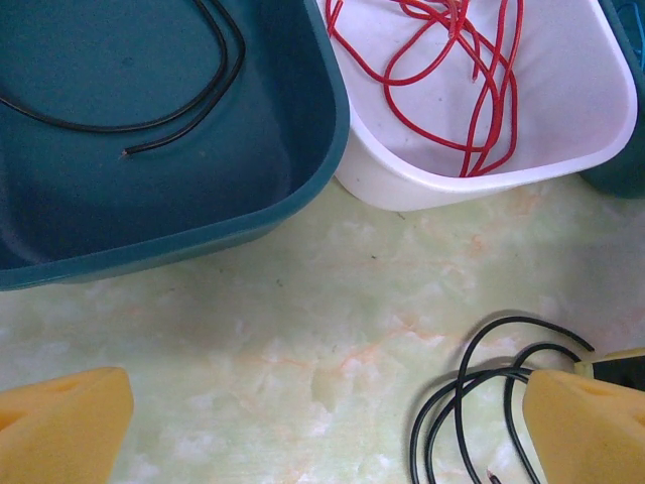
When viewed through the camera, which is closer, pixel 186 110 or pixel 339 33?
pixel 186 110

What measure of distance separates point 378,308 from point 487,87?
14.6 cm

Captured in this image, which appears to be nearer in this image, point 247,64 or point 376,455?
point 376,455

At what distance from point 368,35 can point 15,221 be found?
0.219 m

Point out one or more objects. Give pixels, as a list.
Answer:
- red cable (444, 85)
- white bin (570, 151)

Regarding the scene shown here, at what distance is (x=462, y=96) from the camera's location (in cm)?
25.4

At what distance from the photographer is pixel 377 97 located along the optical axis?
0.239 metres

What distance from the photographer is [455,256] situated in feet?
0.743

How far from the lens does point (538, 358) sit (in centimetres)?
22.1

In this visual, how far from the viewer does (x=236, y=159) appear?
205 mm

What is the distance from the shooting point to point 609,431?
6.8 cm

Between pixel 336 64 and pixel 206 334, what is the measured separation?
0.132 meters

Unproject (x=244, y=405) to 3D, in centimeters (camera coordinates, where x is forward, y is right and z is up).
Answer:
(18.0, -3.6, -7.5)

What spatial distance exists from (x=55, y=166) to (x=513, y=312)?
250 millimetres

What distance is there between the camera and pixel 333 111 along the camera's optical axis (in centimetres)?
15.3

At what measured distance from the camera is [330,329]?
0.199 metres

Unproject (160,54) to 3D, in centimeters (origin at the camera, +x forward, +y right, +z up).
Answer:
(21.2, -8.7, 10.1)
